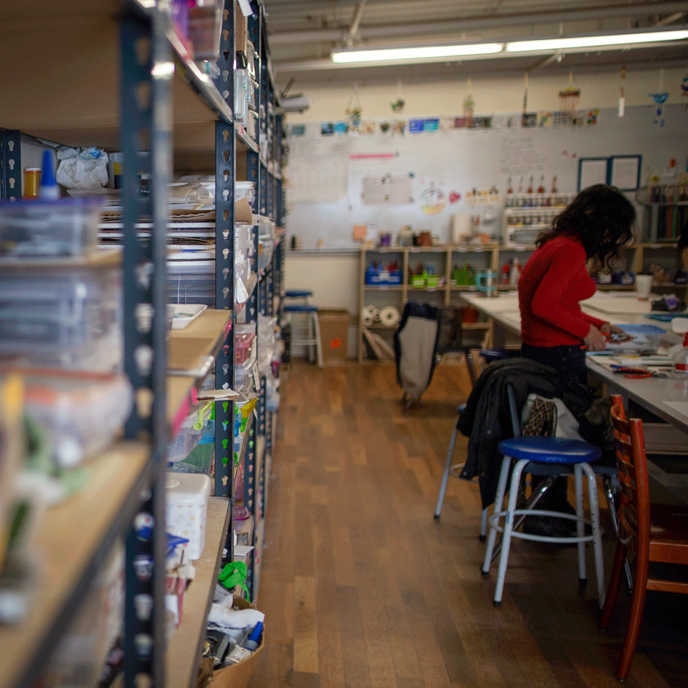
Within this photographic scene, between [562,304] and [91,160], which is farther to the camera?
[562,304]

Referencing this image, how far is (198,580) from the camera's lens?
1116 mm

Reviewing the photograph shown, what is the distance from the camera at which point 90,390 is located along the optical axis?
1.72 feet

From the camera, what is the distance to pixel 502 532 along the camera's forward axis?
8.48 feet

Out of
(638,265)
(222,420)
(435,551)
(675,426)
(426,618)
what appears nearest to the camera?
(222,420)

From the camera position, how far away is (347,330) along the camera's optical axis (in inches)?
252

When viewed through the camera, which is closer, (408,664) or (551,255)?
(408,664)

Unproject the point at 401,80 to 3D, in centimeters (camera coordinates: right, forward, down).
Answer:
(58, 636, -267)

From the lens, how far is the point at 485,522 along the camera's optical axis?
9.21 feet

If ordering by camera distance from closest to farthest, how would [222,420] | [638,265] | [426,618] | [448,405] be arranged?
[222,420], [426,618], [448,405], [638,265]

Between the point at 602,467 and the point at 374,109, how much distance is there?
5.05m

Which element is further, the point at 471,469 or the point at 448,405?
the point at 448,405

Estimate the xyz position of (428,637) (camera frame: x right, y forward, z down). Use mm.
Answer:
(278, 2066, 969)

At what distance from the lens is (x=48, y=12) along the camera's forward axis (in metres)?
0.68

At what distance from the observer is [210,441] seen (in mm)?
1539

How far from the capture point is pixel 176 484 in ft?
3.82

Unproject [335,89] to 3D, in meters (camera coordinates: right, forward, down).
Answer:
(-0.09, 6.44, -2.61)

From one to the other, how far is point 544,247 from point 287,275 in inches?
167

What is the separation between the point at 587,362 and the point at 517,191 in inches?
163

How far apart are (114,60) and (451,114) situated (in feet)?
19.9

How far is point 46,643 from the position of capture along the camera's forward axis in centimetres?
38

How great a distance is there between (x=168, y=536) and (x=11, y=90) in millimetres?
776

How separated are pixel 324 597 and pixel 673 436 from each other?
1.53 m
